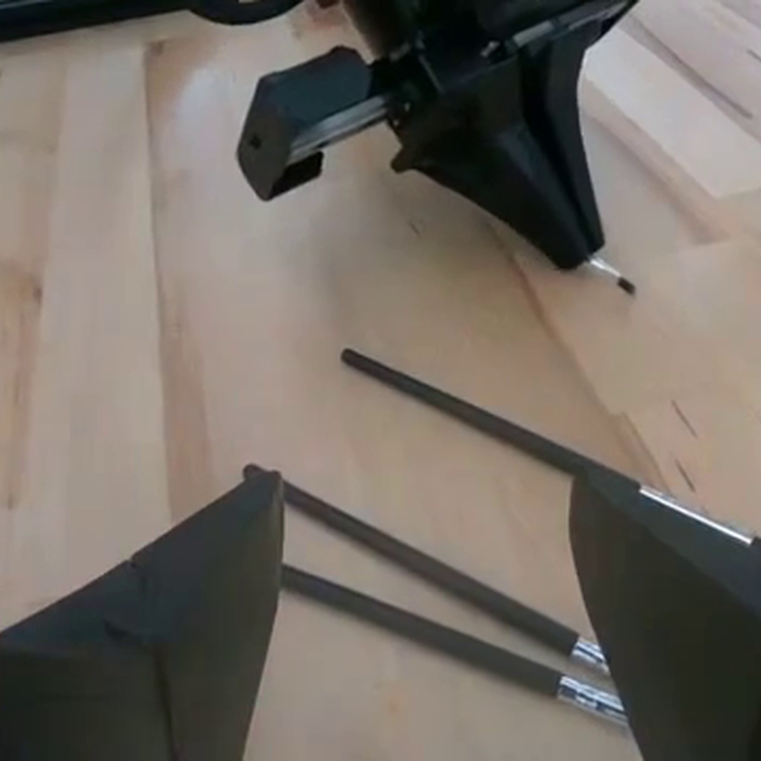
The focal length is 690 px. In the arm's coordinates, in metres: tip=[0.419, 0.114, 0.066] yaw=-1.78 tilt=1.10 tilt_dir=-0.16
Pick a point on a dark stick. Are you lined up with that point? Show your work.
Dark stick: pixel (554, 635)
Spot straight below the gripper: (441, 676)
Offset right in the picture ~ 0.029 m
Offset up in the picture ~ 0.009 m
Picture right, in the arm's axes = (cos(yaw), sin(yaw)) = (cos(-1.78), sin(-1.78)) = (-0.208, -0.978)
Picture up, in the arm's axes = (-sin(yaw), cos(yaw)) = (0.978, -0.208)
Move = offset right * picture right + offset up * picture up = 0.029 * (-0.208, -0.978) + 0.009 * (0.978, -0.208) = (0.003, -0.030) m
Target = tip + move = (0.419, 0.114) + (0.003, -0.030) = (0.422, 0.084) m
Distance to move = sqrt(0.003**2 + (-0.030)**2) = 0.030 m
Lined up (within 0.02 m)? 0.030 >= 0.02, so no
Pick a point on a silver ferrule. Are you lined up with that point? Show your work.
Silver ferrule: pixel (582, 696)
Spot straight below the gripper: (441, 676)
Offset right in the picture ~ 0.034 m
Offset up in the picture ~ -0.005 m
Picture right, in the arm's axes = (cos(yaw), sin(yaw)) = (cos(-1.78), sin(-1.78)) = (-0.208, -0.978)
Picture up, in the arm's axes = (-sin(yaw), cos(yaw)) = (0.978, -0.208)
Move = offset right * picture right + offset up * picture up = 0.034 * (-0.208, -0.978) + (-0.005) * (0.978, -0.208) = (-0.012, -0.032) m
Target = tip + move = (0.419, 0.114) + (-0.012, -0.032) = (0.407, 0.082) m
Distance to move = sqrt((-0.012)**2 + (-0.032)**2) = 0.034 m
Lined up (within 0.02 m)? 0.034 >= 0.02, so no
